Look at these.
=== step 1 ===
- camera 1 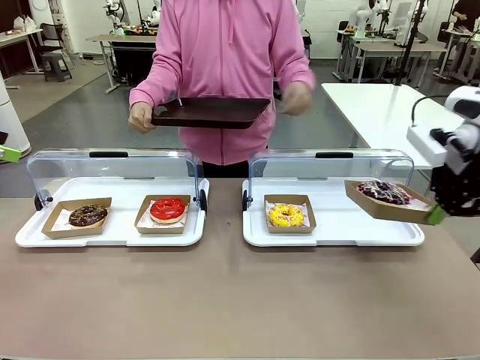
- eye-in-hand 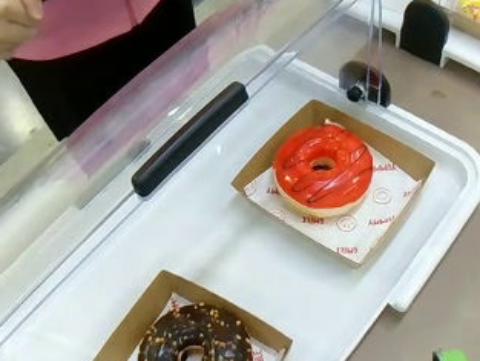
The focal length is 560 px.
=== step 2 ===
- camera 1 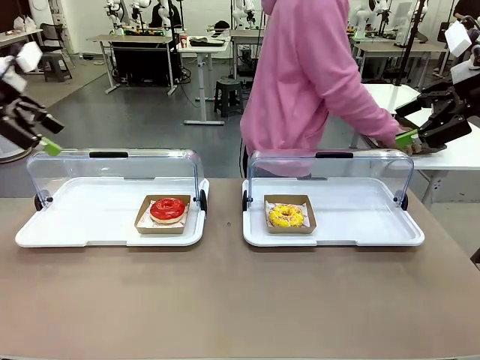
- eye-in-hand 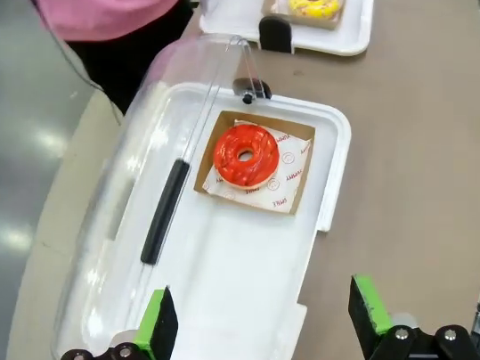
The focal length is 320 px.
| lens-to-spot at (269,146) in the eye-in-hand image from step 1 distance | 527 millimetres. |
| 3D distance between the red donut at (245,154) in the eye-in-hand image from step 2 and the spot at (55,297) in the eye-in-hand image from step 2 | 1535 millimetres. |
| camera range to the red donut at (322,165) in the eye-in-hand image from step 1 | 509 millimetres. |
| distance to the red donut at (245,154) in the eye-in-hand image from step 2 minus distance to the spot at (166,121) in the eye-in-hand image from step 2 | 152 millimetres. |
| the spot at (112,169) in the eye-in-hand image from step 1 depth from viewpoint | 341 millimetres. |
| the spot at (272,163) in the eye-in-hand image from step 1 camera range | 532 millimetres. |
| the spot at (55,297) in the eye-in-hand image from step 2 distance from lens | 1430 millimetres. |
